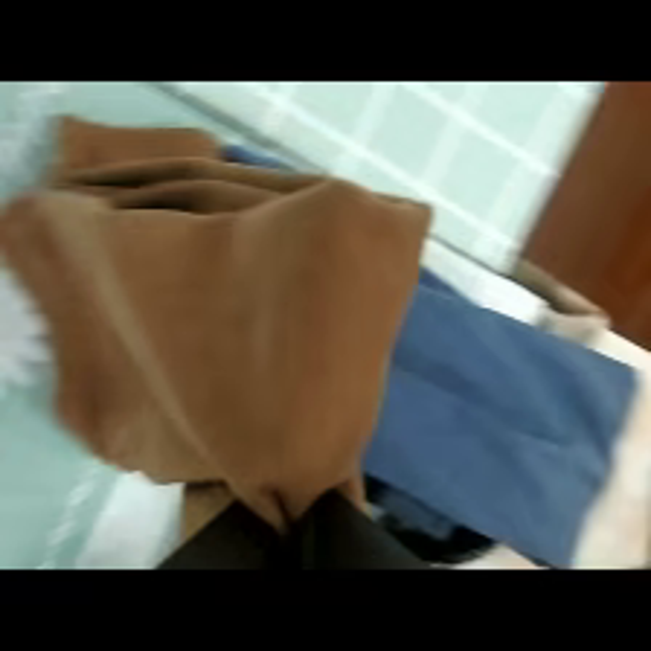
From the camera, how far is the point at [463, 114]?

roughly 44.0 cm

How much distance separates the camera from the point at [158, 120]?

roughly 40.8 cm

Distance from the point at [544, 143] to the point at [495, 170]?

roughly 3.8 cm

